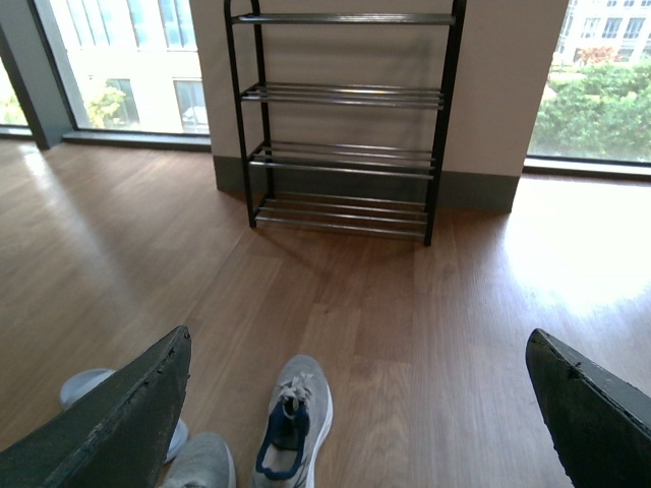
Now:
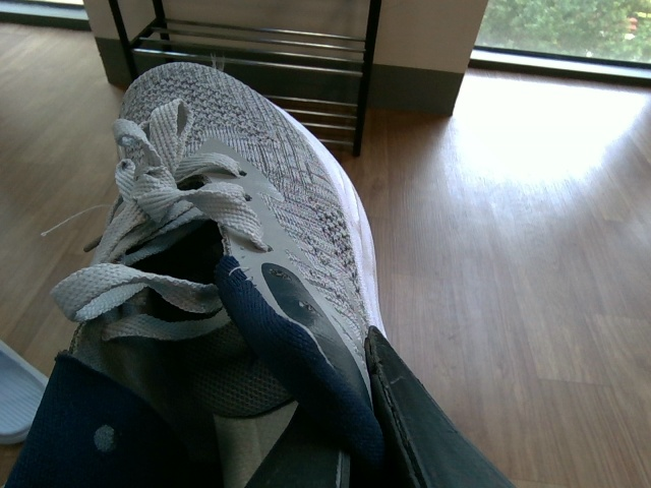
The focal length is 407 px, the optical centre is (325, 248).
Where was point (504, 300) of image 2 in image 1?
hidden
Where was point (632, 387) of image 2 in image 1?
out of view
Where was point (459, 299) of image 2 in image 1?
hidden
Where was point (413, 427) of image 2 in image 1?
on the gripper
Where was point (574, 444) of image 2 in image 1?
out of view
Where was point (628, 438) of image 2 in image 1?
out of view
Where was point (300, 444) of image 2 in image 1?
on the gripper
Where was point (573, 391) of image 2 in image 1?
out of view
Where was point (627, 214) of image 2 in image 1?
out of view
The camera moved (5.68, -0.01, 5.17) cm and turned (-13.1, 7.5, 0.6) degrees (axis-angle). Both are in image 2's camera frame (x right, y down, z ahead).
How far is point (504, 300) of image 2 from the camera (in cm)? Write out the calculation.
Match in image 1: hidden, so can't triangulate
Depth ~ 70.5 cm
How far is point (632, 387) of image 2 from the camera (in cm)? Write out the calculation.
Match in image 1: out of view, so can't triangulate
Depth ~ 61.1 cm
